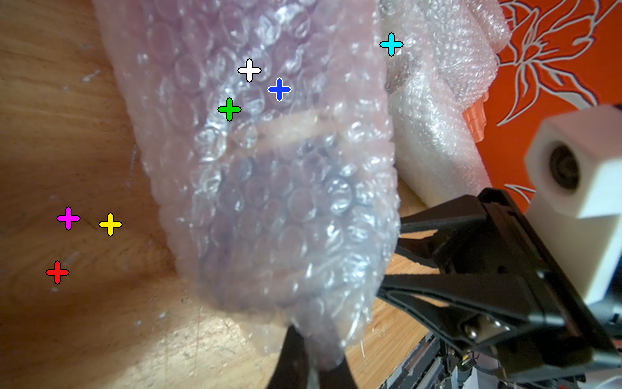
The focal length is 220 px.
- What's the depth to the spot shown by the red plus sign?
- Approx. 0.091 meters
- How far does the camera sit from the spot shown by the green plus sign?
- Approx. 0.064 meters
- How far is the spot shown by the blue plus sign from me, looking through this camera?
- Approx. 0.064 meters
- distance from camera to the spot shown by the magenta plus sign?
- Approx. 0.094 meters
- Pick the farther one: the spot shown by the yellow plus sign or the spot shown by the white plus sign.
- The spot shown by the yellow plus sign
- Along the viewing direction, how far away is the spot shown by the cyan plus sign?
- Approx. 0.186 meters
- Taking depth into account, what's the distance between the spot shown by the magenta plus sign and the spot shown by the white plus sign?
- Approx. 0.103 meters
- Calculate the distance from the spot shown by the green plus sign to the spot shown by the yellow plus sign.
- Approx. 0.090 meters
